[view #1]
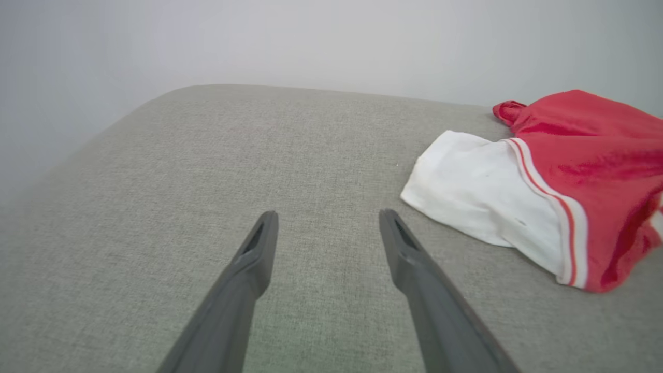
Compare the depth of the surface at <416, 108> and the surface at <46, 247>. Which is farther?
surface at <416, 108>
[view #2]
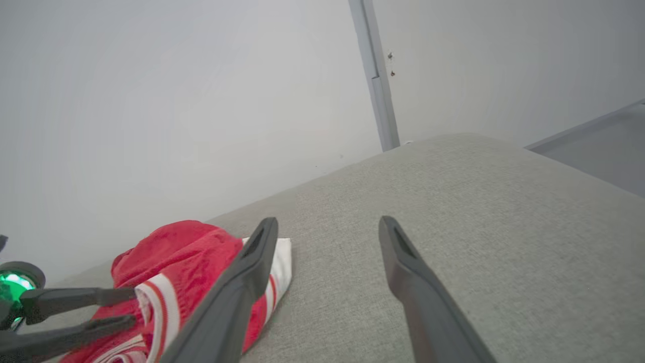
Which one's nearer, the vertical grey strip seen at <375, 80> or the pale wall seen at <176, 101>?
pale wall
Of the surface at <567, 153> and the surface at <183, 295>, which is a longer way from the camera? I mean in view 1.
surface at <567, 153>
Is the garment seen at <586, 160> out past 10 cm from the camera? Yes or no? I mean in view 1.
yes
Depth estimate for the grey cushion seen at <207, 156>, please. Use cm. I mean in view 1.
25.9
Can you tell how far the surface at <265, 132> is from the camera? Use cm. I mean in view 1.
29.1
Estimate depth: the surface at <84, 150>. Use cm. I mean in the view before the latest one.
28.8
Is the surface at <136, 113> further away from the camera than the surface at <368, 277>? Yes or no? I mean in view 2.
yes
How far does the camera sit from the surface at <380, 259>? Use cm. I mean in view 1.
17.4
